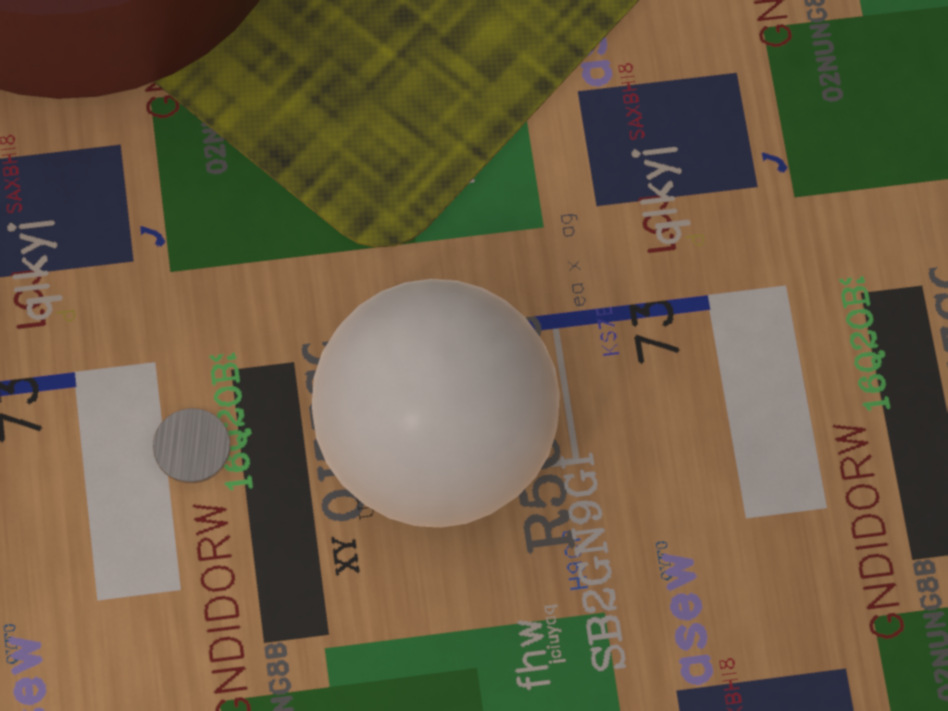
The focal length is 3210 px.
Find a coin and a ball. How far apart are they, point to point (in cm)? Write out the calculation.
Coin: pixel (192, 445), depth ≈ 77.8 cm
Ball: pixel (435, 403), depth ≈ 72.5 cm
Difference in the image plane ≈ 6.1 cm
Depth difference = 77.8 − 72.5 = 5.3 cm
Total distance = √(difference in the image plane² + depth difference²) = √(6.1² + 5.3²) = 8.1 cm
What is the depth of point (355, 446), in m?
0.734
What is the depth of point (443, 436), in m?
0.726
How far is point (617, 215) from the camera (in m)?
0.803
